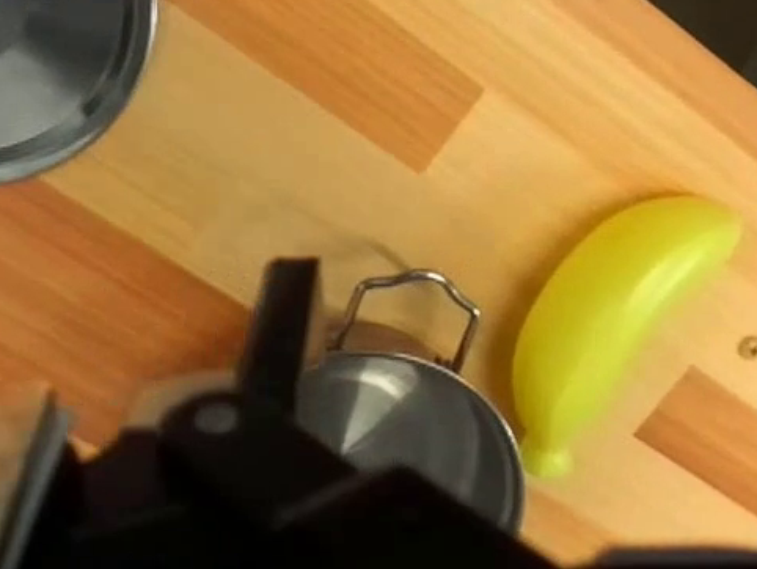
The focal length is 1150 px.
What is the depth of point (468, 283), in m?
0.338
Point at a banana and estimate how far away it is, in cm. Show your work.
Position in the image: (657, 247)
Edges: (549, 279), (640, 348)
Apparent span = √((640 − 549)² + (348 − 279)²) = 114 px
True span ≈ 3.2 cm
Distance from the camera = focal length × true span ÷ apparent span = 1150 × 3.2 ÷ 114 = 32.3 cm
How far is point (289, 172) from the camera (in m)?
0.321
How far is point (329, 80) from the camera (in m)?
0.315
